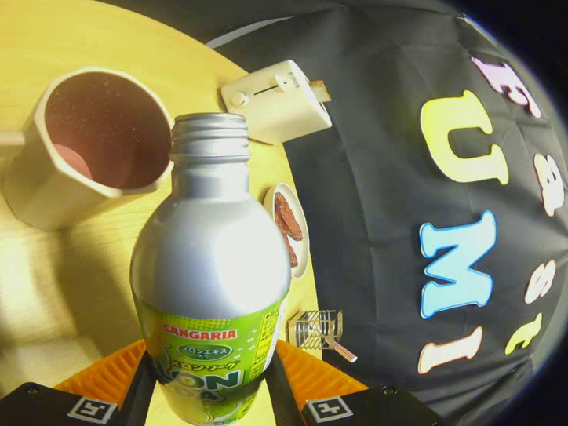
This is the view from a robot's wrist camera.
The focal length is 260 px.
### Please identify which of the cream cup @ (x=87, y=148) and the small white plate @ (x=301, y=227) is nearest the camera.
the cream cup

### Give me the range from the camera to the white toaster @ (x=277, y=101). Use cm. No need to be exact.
about 40 centimeters

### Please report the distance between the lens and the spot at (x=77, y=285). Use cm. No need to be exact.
about 15 centimeters

